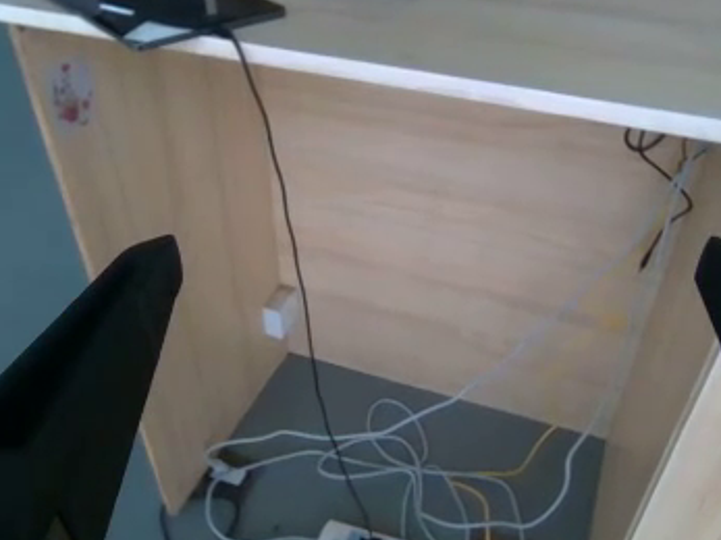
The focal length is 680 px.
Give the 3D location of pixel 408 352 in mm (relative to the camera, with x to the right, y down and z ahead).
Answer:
(96, 160, 1307)

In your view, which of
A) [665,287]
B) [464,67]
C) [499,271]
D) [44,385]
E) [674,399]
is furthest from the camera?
[499,271]

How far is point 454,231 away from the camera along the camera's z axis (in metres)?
1.097

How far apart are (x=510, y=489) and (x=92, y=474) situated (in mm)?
1173

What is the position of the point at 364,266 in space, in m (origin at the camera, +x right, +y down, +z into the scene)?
(0.011, -0.002, 1.212)

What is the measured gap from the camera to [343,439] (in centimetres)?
126.7

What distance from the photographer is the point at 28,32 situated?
2.202 ft

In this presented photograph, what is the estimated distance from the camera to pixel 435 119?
988mm

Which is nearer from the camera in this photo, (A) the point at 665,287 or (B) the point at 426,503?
(A) the point at 665,287

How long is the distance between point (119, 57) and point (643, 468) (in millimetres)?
752

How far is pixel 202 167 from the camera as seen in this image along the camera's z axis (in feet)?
3.244

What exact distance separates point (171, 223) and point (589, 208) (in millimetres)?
594

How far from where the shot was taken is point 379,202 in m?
1.116

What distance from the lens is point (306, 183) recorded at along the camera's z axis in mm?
1146

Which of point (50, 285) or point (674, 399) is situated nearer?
point (674, 399)

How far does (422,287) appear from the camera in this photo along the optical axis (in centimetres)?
119.4

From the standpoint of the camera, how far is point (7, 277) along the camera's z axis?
1.600 metres

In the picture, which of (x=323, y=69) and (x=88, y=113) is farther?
(x=88, y=113)

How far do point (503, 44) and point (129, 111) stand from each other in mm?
467

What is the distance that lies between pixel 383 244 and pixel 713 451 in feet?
2.128

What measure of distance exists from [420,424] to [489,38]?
0.866 metres

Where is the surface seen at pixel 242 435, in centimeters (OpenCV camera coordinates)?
(-21.7, 31.1, 128.5)

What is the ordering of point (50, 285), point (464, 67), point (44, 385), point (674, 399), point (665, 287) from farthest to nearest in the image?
point (50, 285) → point (665, 287) → point (674, 399) → point (464, 67) → point (44, 385)
